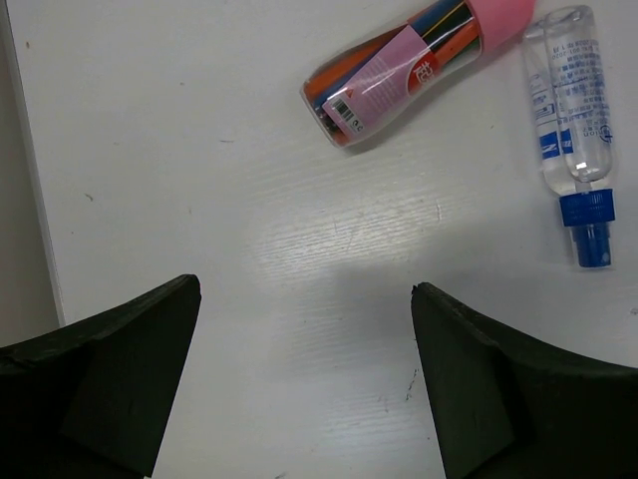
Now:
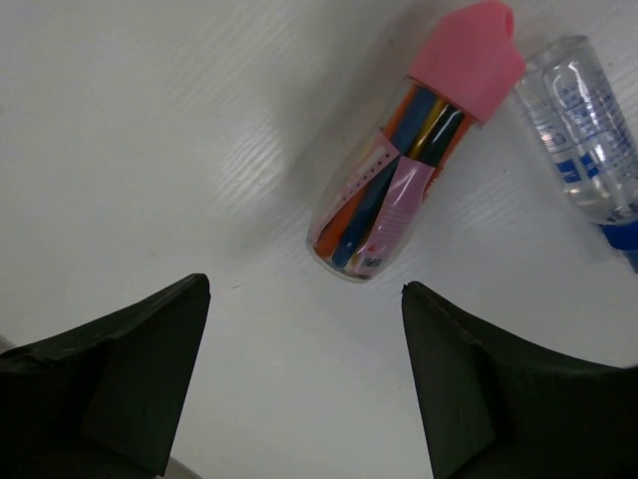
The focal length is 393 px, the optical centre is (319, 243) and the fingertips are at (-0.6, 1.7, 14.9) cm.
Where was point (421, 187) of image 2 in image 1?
[411, 57]
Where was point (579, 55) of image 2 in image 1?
[583, 29]
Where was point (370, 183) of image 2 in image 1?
[378, 38]
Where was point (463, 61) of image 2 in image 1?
out of view
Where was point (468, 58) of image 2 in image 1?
out of view
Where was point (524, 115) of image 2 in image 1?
[525, 82]
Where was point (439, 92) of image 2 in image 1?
out of view
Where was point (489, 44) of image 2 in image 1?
out of view
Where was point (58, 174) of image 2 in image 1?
out of view
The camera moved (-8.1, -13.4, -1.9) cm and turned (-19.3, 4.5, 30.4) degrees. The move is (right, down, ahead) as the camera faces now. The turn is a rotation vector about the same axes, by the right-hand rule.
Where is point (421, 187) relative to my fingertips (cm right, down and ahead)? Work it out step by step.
Match in image 1: (411, 57)
Lens distortion: small
With the camera's turn undone = (411, 57) rotated by (19.3, -4.5, -30.4) degrees = (225, -158)
Shift in y = -158 − 187 = -345 px
Pixels from centre = -158 − 243 = -401 px
Depth = (focal length × move down − pixels from centre × move ahead) / shift = (393 × (-13.4) − (-401) × (-1.9)) / (-345) = (-5266.2 − 761.9) / (-345) = -6028.1 / (-345) = 17.5 cm
Right of the camera = (x − centre x) × depth / focal length = (421 − 319) × 17.5 / 393 = 4.5 cm
Down from the camera = (y − centre y) × depth / focal length = (187 − 243) × 17.5 / 393 = -2.5 cm
Offset = (right, down, depth) − fingertips = (4.5, -2.5, 17.5) − (-0.6, 1.7, 14.9) = (5.1, -4.2, 2.6) cm
Would the fingertips close on that exact spot? no
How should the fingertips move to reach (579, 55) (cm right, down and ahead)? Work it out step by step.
Match in image 1: (583, 29)
Lens distortion: small
With the camera's turn undone = (583, 29) rotated by (19.3, -4.5, -30.4) degrees = (400, -320)
Shift in y = -320 − 55 = -375 px
Pixels from centre = -320 − 243 = -563 px
Depth = (focal length × move down − pixels from centre × move ahead) / shift = (393 × (-13.4) − (-563) × (-1.9)) / (-375) = (-5266.2 − 1069.7) / (-375) = -6335.9 / (-375) = 16.9 cm
Right of the camera ≈ 11.4 cm
Down from the camera ≈ -8.2 cm
Offset = (right, down, depth) − fingertips = (11.4, -8.2, 16.9) − (-0.6, 1.7, 14.9) = (12.0, -9.9, 2.0) cm
Would the fingertips close on that exact spot? no
